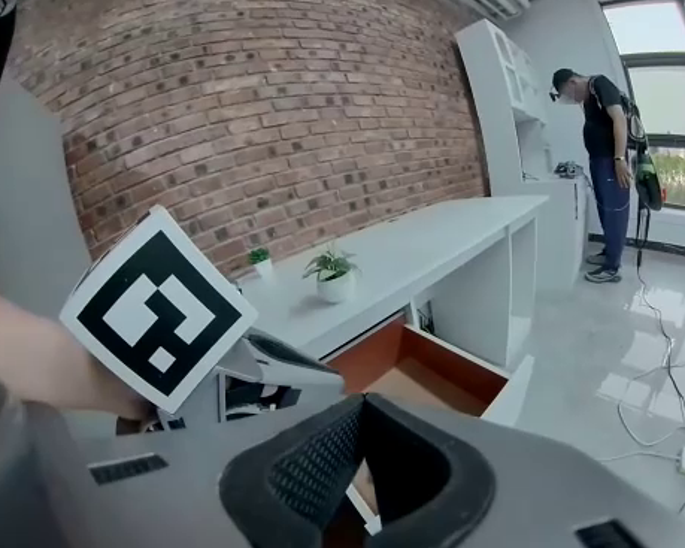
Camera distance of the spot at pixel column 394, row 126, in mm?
1021 millimeters
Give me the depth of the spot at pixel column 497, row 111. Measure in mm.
1110 millimeters
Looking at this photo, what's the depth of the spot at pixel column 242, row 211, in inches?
30.8 inches
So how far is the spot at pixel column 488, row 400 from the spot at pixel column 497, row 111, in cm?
171.3 centimeters
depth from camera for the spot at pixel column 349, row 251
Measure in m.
0.678 meters
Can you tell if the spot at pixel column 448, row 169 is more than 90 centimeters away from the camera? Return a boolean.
true
